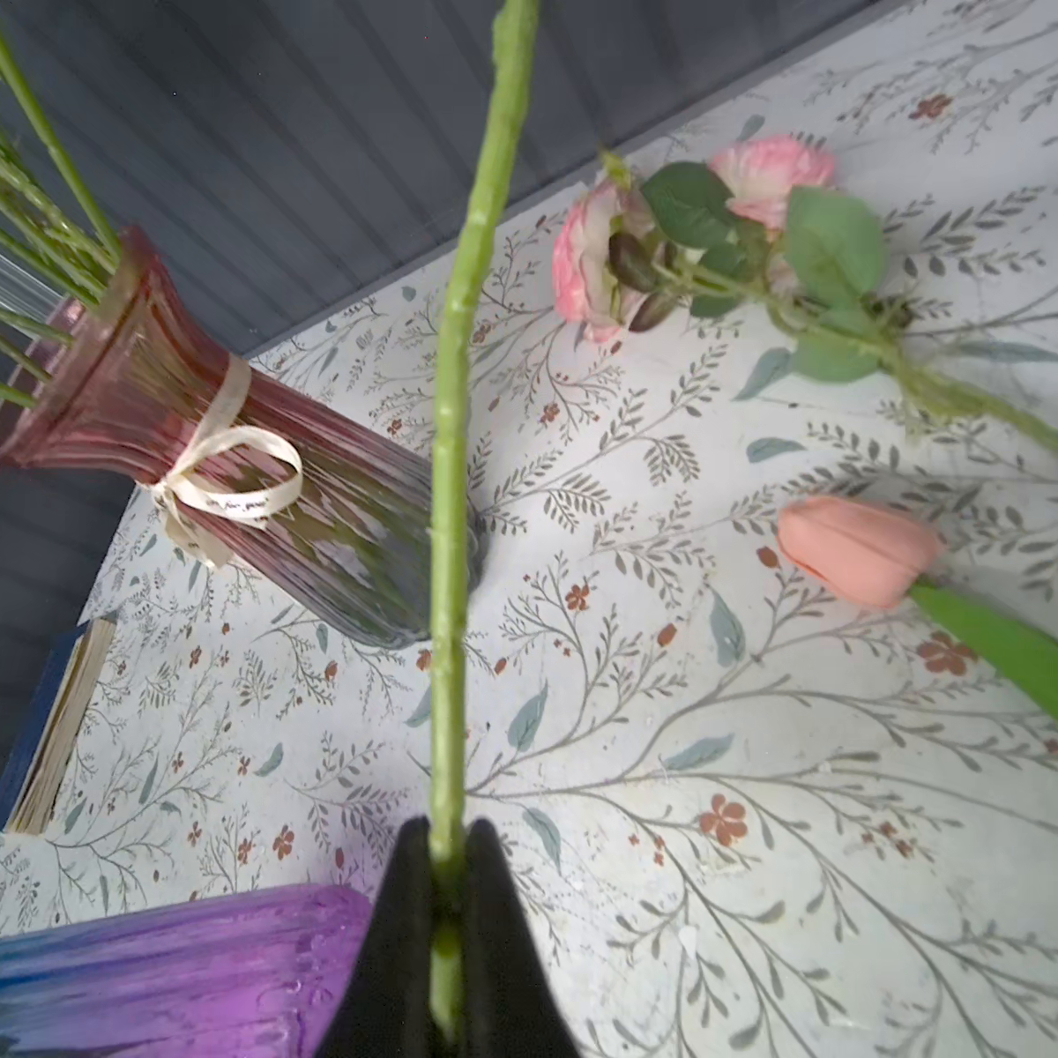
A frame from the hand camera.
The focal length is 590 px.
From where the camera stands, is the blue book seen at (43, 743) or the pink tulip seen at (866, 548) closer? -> pink tulip
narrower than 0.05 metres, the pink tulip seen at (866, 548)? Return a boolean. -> true
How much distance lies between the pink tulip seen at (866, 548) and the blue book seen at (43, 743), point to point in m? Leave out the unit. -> 0.661
